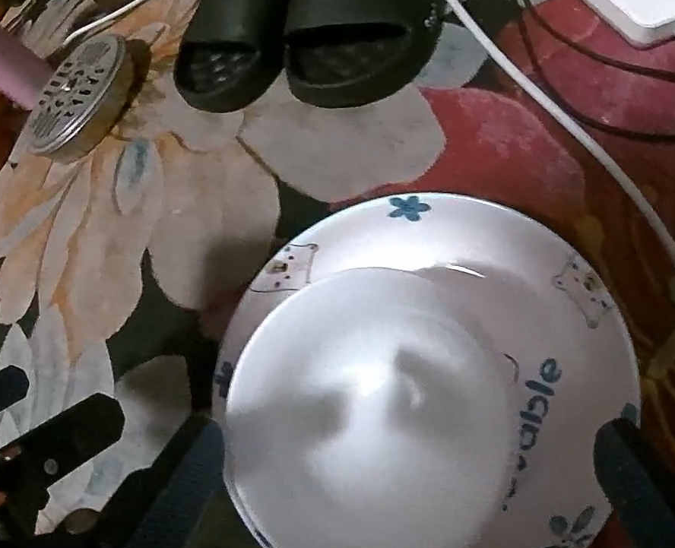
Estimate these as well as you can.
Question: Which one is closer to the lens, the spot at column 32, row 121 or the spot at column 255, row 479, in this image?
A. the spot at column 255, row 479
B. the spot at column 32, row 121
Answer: A. the spot at column 255, row 479

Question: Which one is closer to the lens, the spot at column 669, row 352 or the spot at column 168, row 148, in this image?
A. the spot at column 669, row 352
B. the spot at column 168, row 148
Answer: A. the spot at column 669, row 352

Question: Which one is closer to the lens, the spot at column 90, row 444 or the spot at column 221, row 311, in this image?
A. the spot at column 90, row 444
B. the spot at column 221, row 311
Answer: A. the spot at column 90, row 444

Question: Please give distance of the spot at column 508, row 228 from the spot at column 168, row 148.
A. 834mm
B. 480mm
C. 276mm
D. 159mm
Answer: C. 276mm

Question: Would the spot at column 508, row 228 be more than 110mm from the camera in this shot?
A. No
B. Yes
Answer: B. Yes

